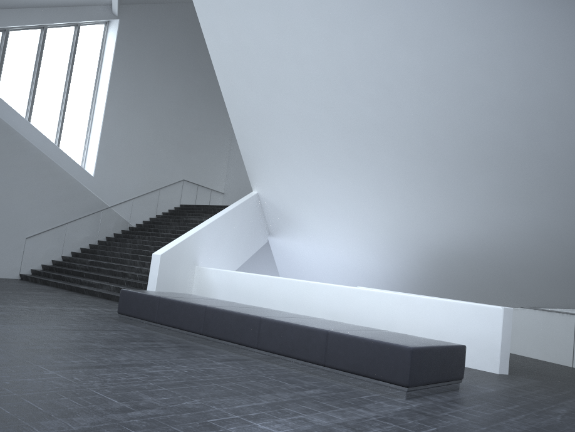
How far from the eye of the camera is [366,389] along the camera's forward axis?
6.43 m

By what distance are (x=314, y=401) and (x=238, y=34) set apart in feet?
32.9

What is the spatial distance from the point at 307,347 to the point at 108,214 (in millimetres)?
15132

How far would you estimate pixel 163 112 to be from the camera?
2279 centimetres

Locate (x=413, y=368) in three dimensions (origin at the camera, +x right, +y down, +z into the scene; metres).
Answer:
(1.38, 1.68, 6.14)

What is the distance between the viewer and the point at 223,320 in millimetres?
8089

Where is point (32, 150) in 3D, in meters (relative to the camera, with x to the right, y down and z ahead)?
(-7.93, -2.04, 17.26)

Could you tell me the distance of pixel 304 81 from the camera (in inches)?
501

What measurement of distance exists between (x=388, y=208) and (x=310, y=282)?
3.24 meters

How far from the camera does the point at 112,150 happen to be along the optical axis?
66.8 ft

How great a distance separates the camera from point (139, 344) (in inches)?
299

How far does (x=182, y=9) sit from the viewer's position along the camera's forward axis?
23454mm

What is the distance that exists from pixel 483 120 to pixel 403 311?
379 cm

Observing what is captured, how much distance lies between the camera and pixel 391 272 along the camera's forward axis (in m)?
16.0

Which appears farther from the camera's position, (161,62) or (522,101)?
(161,62)

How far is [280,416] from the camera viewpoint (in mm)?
4739

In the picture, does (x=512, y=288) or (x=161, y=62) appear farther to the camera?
(x=161, y=62)

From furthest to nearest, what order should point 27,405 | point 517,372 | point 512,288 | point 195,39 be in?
1. point 195,39
2. point 512,288
3. point 517,372
4. point 27,405

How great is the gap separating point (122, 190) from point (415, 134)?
13051mm

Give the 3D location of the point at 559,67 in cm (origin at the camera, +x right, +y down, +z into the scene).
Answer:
(410, -224, 835)

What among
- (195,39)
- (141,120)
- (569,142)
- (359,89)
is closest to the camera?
(569,142)

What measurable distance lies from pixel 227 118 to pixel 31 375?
75.5ft
